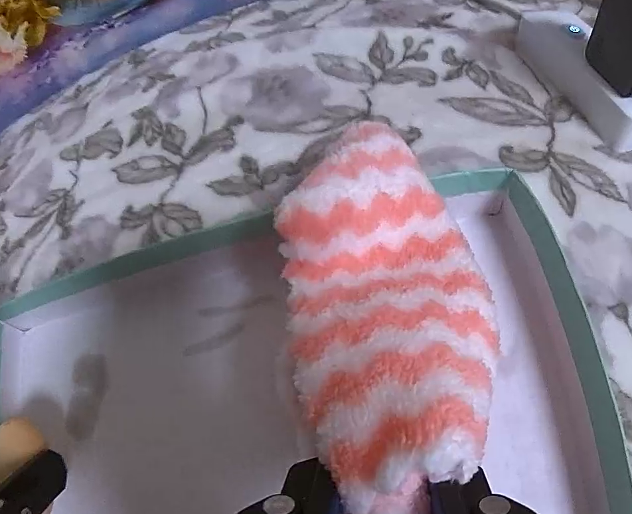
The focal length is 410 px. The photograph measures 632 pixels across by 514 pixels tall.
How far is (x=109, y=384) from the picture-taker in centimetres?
17.6

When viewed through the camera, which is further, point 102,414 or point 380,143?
point 102,414

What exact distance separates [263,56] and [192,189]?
12.3cm

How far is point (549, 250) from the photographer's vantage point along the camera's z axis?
0.137 metres

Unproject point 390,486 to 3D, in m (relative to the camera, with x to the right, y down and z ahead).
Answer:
(0.016, 0.051, 0.079)

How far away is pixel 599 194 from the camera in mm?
172

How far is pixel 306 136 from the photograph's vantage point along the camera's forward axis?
0.226 meters

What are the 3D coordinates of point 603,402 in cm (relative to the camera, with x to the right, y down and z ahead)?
(9.6, 4.6, 10.5)

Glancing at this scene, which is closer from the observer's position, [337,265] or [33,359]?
[337,265]

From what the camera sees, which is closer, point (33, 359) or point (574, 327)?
point (574, 327)

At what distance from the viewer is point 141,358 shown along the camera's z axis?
179mm

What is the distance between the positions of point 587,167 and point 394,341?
0.163 metres

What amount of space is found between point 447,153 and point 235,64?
0.579 ft

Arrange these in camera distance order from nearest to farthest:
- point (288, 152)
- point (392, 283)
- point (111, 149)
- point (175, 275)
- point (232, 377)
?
point (392, 283) < point (232, 377) < point (175, 275) < point (288, 152) < point (111, 149)

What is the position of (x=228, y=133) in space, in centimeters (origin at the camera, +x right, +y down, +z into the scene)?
(-5.5, -7.7, 24.2)

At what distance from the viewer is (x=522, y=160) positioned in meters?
0.190

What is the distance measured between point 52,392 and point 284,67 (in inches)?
9.74

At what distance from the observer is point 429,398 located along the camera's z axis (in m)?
0.086

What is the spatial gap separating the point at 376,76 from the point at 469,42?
0.073 metres

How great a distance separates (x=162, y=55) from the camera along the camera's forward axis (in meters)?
0.324

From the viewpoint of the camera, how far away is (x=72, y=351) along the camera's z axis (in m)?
0.191

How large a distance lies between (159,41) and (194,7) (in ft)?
0.153

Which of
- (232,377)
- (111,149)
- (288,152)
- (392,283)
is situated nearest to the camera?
(392,283)
